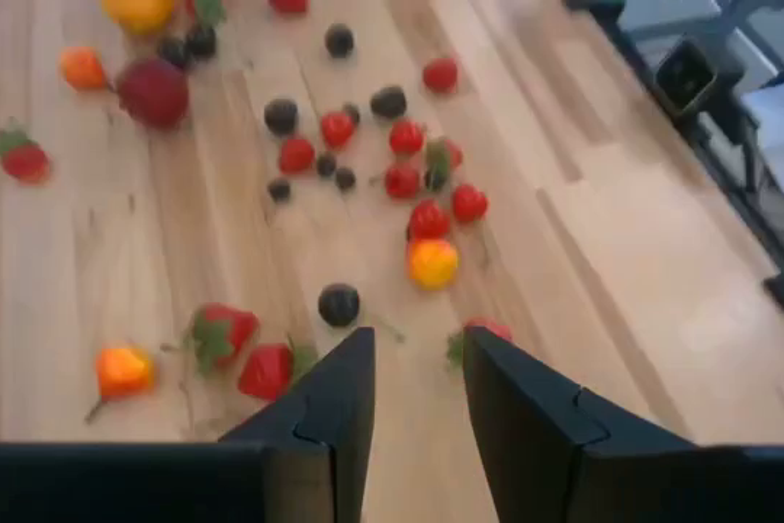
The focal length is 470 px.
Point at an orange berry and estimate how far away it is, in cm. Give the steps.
Position in the image: (82, 66)
Edge pixels: (83, 47), (83, 89)
Apparent size = 89 − 47 = 42 px
Physical size ≈ 2.9 cm
Distance from the camera = focal length × physical size / apparent size = 470 × 2.9 / 42 = 32.5 cm
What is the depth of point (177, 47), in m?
0.354
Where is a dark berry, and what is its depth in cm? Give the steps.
Position in the image: (282, 111)
Edge pixels: (280, 99), (280, 135)
Apparent size = 135 − 99 = 36 px
Physical size ≈ 2.5 cm
Distance from the camera = focal length × physical size / apparent size = 470 × 2.5 / 36 = 32.6 cm
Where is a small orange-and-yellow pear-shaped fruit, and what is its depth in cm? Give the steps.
Position in the image: (433, 253)
Edge pixels: (408, 265), (458, 265)
Apparent size = 458 − 408 = 50 px
Physical size ≈ 3.0 cm
Distance from the camera = focal length × physical size / apparent size = 470 × 3.0 / 50 = 28.2 cm
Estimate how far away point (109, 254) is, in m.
0.295
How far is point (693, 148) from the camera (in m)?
0.366
